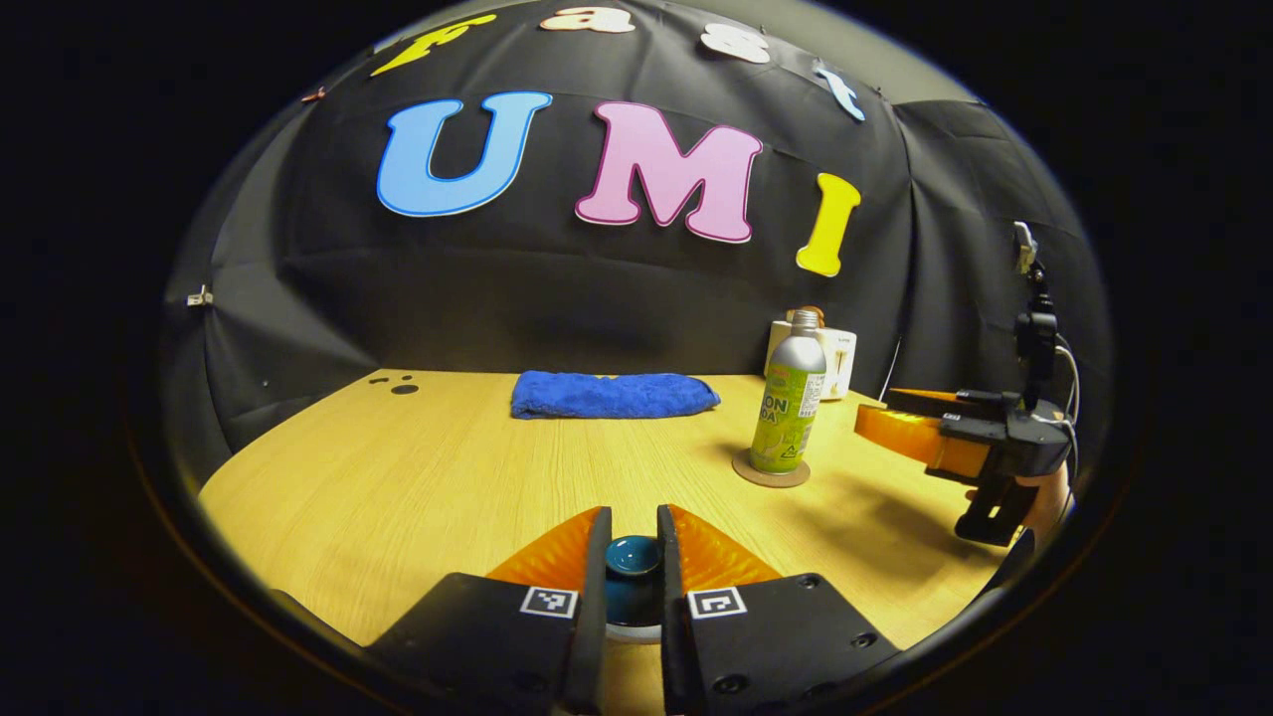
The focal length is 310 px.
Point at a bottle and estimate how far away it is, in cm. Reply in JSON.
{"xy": [798, 361], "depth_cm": 30.0}
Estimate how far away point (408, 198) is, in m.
0.392
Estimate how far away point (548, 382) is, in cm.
54.9
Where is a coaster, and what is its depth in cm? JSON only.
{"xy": [776, 480], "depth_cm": 30.6}
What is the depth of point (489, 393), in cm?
53.7
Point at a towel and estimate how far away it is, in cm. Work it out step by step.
Location: (550, 394)
Edge pixels: (512, 395), (716, 393)
Size in pixels = sqrt((716 - 512)^2 + (395 - 393)^2) = 204 px
Real size ≈ 35.8 cm
Depth = focal length * real size / size in pixels = 310 * 35.8 / 204 = 54.4 cm
